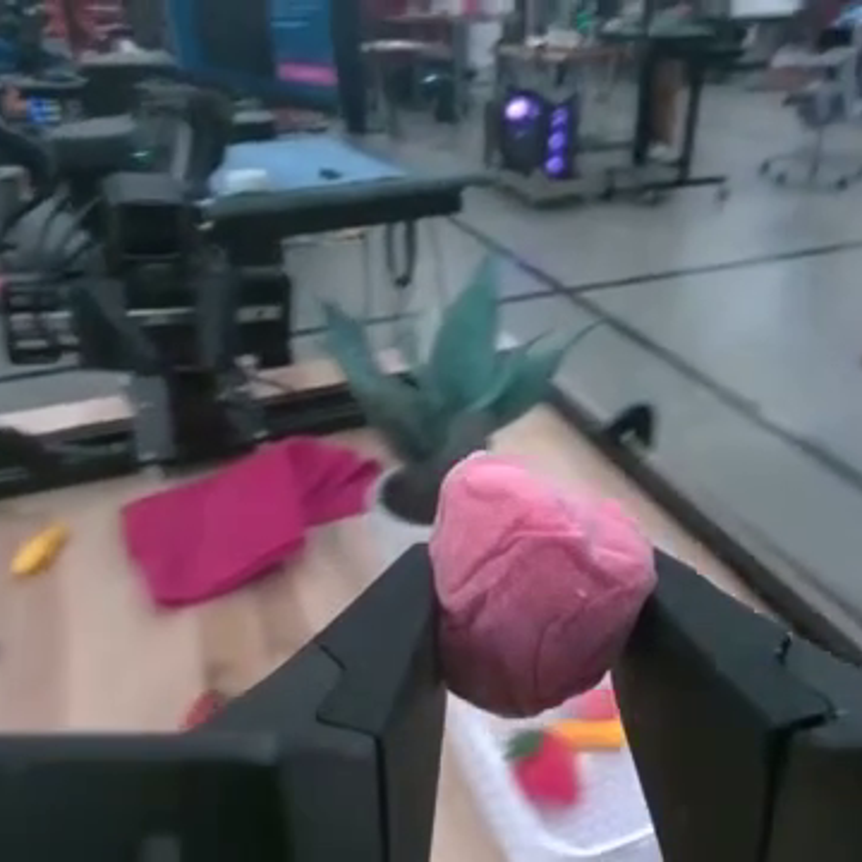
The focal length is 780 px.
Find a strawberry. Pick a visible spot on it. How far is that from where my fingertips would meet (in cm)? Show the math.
Where the fingertips would meet: at (525, 567), depth ≈ 10.9 cm
Strawberry: at (539, 755), depth ≈ 43.7 cm
Forward = object depth − fingertip depth = 43.7 − 10.9 = 32.8 cm
Right of the fingertips ≈ 4.0 cm
Down from the fingertips ≈ 16.2 cm
Total distance = √(forward² + right² + down²) = √(32.8² + 4.0² + 16.2²) = 36.8 cm
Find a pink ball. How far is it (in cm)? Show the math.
Pixel: (539, 551)
Edge pixels: (479, 704), (565, 493)
Size in the image = √((565 − 479)² + (704 − 493)²) = 228 px
Actual size ≈ 2.7 cm
Depth = focal length × actual size ÷ size in the image = 780 × 2.7 ÷ 228 = 9.2 cm
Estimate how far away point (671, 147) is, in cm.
523.9
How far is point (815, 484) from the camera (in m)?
2.278
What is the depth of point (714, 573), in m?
0.620
